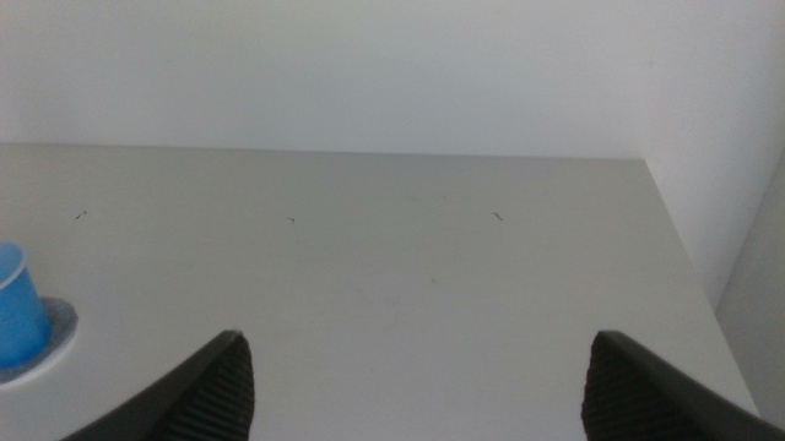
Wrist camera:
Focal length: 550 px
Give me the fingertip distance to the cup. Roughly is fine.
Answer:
410mm
